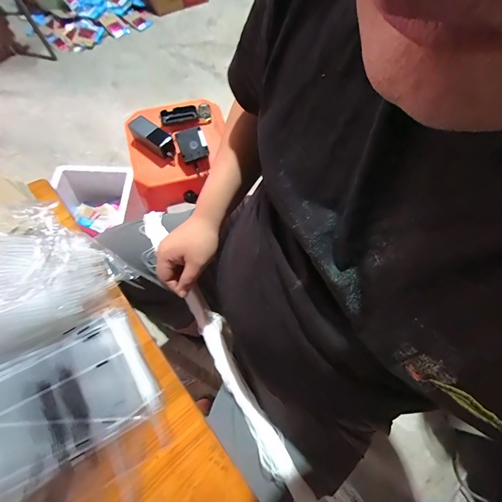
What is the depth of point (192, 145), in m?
0.732
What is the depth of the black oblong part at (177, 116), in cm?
82.1
